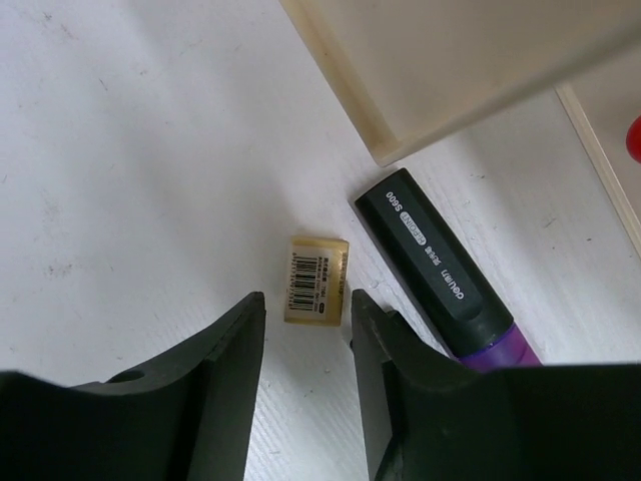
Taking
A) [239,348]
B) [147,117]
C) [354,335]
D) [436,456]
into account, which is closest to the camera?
[436,456]

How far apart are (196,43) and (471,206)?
124 mm

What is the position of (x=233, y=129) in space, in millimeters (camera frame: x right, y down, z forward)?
(-34, -44, 153)

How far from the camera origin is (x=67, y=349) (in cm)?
15.8

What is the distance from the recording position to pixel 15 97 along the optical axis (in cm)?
14.9

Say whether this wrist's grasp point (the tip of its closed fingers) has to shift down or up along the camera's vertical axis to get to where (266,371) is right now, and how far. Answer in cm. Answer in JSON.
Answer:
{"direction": "down", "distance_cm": 3.3}

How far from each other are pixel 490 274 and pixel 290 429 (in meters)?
0.104

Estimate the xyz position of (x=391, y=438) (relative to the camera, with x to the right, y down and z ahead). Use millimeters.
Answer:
(11, 31, 62)

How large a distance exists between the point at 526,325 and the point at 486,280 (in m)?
0.032

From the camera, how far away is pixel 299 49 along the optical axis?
15.1 cm

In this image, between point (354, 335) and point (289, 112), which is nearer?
point (354, 335)

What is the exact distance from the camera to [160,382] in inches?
2.56

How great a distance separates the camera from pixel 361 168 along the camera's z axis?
155mm

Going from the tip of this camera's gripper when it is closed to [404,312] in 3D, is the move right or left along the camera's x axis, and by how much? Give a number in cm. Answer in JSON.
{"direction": "right", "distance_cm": 3.8}

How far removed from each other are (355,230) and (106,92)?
0.359ft

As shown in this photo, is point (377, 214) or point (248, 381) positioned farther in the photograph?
point (377, 214)

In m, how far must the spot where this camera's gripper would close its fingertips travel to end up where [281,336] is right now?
0.024

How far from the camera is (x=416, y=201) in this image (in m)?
0.146

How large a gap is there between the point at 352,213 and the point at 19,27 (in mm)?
143

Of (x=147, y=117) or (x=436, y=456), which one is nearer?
(x=436, y=456)

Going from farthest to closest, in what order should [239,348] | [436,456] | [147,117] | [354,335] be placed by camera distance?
[147,117] > [354,335] > [239,348] > [436,456]

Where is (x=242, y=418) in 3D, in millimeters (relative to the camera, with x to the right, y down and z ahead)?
(-21, 47, 105)

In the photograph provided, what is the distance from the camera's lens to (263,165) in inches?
6.07

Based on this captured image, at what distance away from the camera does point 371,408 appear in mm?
90

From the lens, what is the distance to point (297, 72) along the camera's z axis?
151 mm

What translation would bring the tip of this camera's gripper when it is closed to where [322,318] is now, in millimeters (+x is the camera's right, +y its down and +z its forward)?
(5, 9, 3)

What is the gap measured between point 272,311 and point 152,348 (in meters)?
0.051
